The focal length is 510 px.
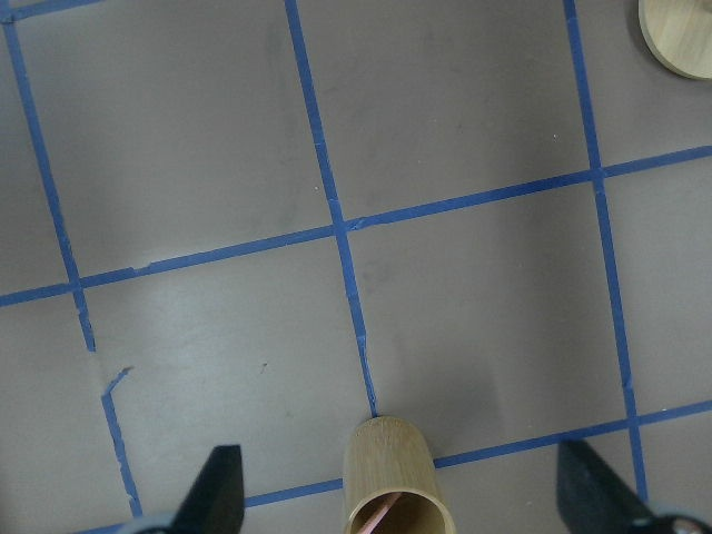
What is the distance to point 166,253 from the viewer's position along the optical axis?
470mm

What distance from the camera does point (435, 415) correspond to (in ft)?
1.614

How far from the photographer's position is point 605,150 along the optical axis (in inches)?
18.35

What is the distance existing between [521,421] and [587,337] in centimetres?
10.2

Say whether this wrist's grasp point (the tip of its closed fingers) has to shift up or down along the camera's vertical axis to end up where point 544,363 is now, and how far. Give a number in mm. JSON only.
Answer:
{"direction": "down", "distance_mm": 35}

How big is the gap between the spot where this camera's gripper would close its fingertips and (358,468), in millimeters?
275

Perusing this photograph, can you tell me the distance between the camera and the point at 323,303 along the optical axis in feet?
1.567

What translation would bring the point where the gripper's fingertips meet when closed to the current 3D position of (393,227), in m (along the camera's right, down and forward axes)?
(0.017, -0.093, 0.311)

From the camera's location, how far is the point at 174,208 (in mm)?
465

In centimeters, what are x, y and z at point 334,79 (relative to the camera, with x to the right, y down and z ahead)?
(-2.5, -16.3, 45.5)

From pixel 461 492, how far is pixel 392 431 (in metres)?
0.109

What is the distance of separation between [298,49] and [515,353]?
341 millimetres

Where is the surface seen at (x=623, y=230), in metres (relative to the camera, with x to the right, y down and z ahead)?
(0.241, -0.030, 0.475)

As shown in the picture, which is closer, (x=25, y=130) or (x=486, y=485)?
(x=25, y=130)

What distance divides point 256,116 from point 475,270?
24.3 cm

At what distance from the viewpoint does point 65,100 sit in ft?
1.485

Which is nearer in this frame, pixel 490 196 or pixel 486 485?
pixel 490 196

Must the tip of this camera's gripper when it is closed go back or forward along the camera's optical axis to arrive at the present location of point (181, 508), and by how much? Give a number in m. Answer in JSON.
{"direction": "back", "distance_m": 0.047}

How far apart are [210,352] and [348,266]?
0.152 metres

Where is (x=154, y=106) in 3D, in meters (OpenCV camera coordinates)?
(-0.184, -0.139, 0.455)

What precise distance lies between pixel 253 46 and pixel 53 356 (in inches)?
13.33

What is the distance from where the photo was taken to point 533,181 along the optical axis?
468 millimetres

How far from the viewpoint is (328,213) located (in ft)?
1.536

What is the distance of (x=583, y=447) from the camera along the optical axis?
137mm
